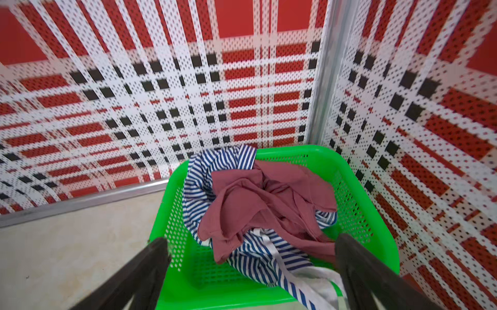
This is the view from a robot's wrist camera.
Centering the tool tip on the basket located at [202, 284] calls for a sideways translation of 3.2 inches to the left.
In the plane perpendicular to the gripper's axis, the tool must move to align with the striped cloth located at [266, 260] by 1.2 inches to the right and 8.3 inches down.
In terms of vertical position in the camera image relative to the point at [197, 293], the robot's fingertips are further up.
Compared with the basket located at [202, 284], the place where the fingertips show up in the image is higher.
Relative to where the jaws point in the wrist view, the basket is 9.7 inches down.
